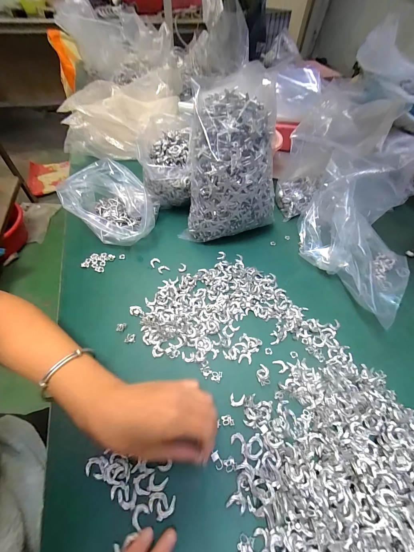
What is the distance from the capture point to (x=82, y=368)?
25.7cm

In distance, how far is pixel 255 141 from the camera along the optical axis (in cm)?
35.4

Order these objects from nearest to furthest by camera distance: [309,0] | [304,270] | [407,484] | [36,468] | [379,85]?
[407,484] → [36,468] → [304,270] → [379,85] → [309,0]

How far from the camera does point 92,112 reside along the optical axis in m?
0.57

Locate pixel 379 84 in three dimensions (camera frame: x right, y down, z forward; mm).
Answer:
(433, -481, 601)

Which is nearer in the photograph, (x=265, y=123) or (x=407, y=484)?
(x=407, y=484)

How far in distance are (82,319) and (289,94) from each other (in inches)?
31.51

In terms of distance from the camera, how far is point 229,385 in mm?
310

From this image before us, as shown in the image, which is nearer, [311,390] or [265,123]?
[311,390]

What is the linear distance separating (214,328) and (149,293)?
4.79 inches

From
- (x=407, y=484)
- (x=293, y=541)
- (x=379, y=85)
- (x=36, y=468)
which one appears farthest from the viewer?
(x=379, y=85)

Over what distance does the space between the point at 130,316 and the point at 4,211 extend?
1458 mm

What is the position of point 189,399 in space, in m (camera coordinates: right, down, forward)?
(-0.017, 0.120, 0.235)

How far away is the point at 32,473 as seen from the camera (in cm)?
30.4

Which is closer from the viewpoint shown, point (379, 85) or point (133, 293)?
point (133, 293)

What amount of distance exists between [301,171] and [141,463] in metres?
0.58

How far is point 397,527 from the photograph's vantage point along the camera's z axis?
0.22m

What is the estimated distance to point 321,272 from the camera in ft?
1.40

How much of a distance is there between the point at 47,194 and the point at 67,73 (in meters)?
0.71

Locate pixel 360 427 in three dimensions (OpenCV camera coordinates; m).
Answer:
(0.175, 0.173, 0.274)

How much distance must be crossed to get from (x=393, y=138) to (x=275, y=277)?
0.49 m

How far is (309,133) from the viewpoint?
0.47 metres

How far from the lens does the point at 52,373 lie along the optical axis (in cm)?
24.4
